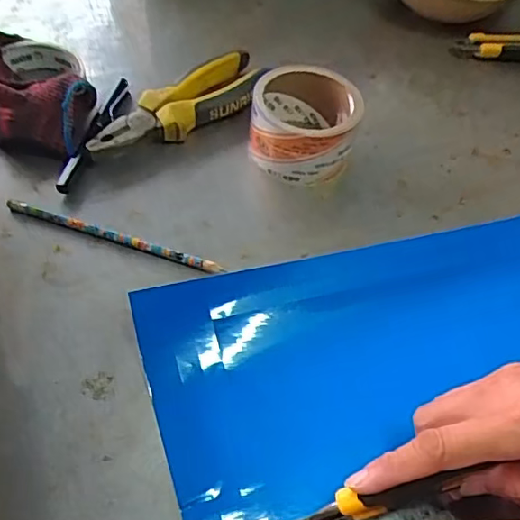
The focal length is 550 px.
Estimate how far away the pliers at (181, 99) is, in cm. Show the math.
Opposite edges: (90, 152), (268, 68)
True span across the line of sight ≈ 17.2 cm
Span in the image = √((268 - 90)² + (152 - 68)²) = 197 px
Distance = focal length · true span / span in the image = 550 · 17.2 / 197 = 48.0 cm
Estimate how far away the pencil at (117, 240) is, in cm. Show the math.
Opposite edges: (7, 204), (222, 270)
True span across the line of sight ≈ 16.9 cm
Span in the image = √((222 - 7)² + (270 - 204)²) = 225 px
Distance = focal length · true span / span in the image = 550 · 16.9 / 225 = 41.3 cm
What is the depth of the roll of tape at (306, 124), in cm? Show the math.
Opposite edges: (304, 64), (304, 185)
True span across the line of sight ≈ 10.1 cm
Span in the image = 185 - 64 = 121 px
Distance = focal length · true span / span in the image = 550 · 10.1 / 121 = 45.9 cm
